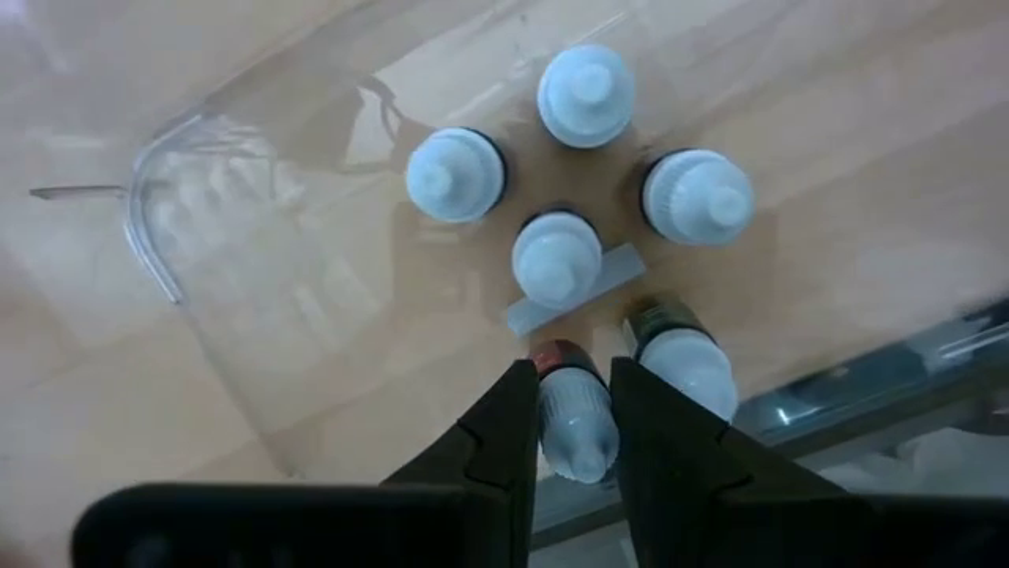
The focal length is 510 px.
1. Does the tiny white-capped bottle at <587, 81> measure wider than 3 centimeters across? Answer yes or no.
no
2. distance from camera to the tiny white-capped bottle at <587, 81> (cm)?
8.3
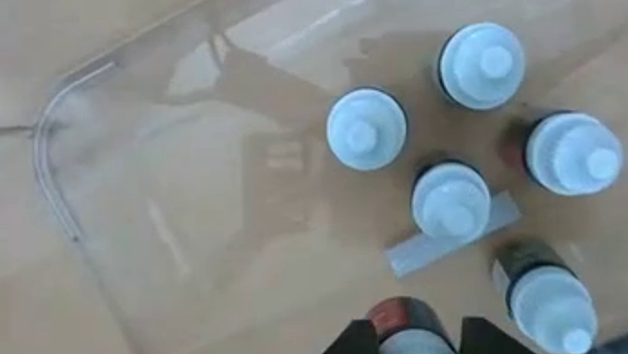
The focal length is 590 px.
3. distance from camera to the tiny white-capped bottle at <365, 118> (cm)?
12.7
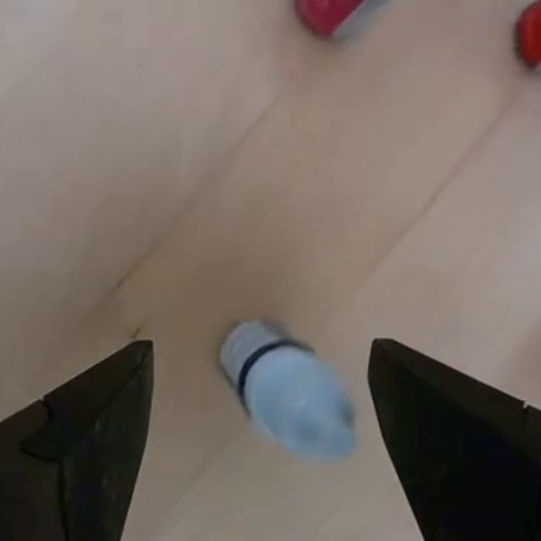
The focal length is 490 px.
4. distance from camera to the tiny bottle at <296, 399> (cm)?
8.7
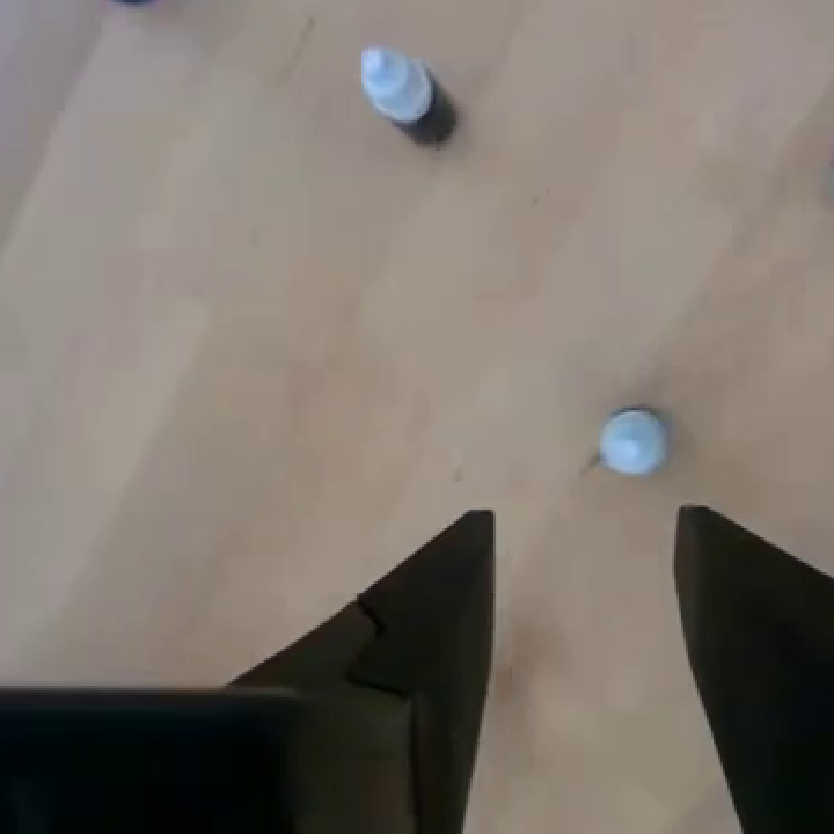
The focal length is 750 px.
5. distance from camera to the tiny bottle at <408, 100> (cm)?
21.1
